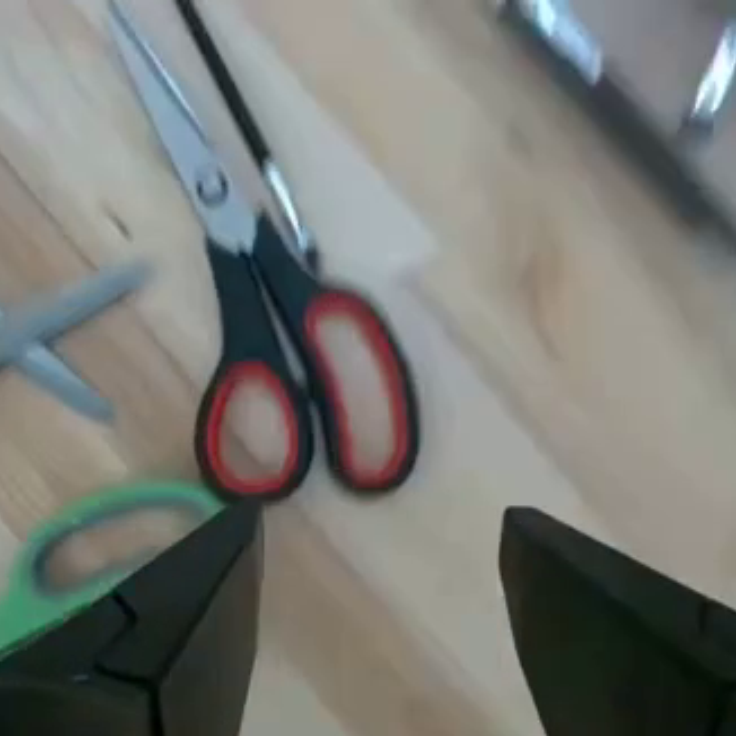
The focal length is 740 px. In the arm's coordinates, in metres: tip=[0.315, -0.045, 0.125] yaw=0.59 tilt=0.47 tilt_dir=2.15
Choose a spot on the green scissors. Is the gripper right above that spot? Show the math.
Green scissors: pixel (32, 608)
Going straight down, the gripper lands at: (345, 510)
Offset right in the image ≈ -0.105 m
Offset up in the image ≈ -0.032 m
Image right, in the arm's axes = (cos(yaw), sin(yaw)) = (cos(0.59), sin(0.59)) = (0.831, 0.556)
Image up, in the arm's axes = (-sin(yaw), cos(yaw)) = (-0.556, 0.831)
Move = offset right * image right + offset up * image up = -0.105 * (0.831, 0.556) + (-0.032) * (-0.556, 0.831) = (-0.069, -0.085) m
New position = tip + move = (0.315, -0.045) + (-0.069, -0.085) = (0.246, -0.130) m
Distance to move = sqrt((-0.069)^2 + (-0.085)^2) = 0.109 m
Lined up (within 0.02 m)? 0.109 >= 0.02, so no
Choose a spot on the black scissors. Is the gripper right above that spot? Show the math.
Black scissors: pixel (258, 269)
Going straight down, the gripper lands at: (345, 510)
Offset right in the image ≈ -0.030 m
Offset up in the image ≈ 0.081 m
Image right, in the arm's axes = (cos(yaw), sin(yaw)) = (cos(0.59), sin(0.59)) = (0.831, 0.556)
Image up, in the arm's axes = (-sin(yaw), cos(yaw)) = (-0.556, 0.831)
Move = offset right * image right + offset up * image up = -0.030 * (0.831, 0.556) + 0.081 * (-0.556, 0.831) = (-0.070, 0.051) m
New position = tip + move = (0.315, -0.045) + (-0.070, 0.051) = (0.245, 0.006) m
Distance to move = sqrt((-0.070)^2 + 0.051^2) = 0.087 m
Lined up (within 0.02 m)? 0.087 >= 0.02, so no
